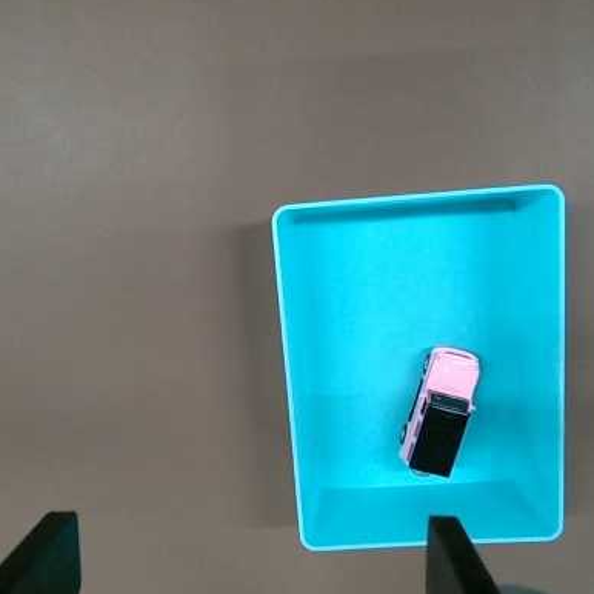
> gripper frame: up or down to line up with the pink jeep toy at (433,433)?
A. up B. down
B
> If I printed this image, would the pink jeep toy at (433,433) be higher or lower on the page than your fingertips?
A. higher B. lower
A
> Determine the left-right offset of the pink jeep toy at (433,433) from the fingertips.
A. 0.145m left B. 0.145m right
B
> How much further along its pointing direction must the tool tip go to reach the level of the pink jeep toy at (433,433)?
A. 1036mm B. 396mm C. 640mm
B
